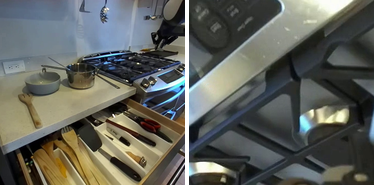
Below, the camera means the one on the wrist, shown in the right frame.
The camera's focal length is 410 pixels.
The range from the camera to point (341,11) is 32.4 cm.
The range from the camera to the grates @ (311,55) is 35.9 cm.
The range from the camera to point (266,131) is 45.7 cm.
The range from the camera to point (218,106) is 43.4 cm.
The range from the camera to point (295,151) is 47.7 cm.
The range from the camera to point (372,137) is 15.2 cm.
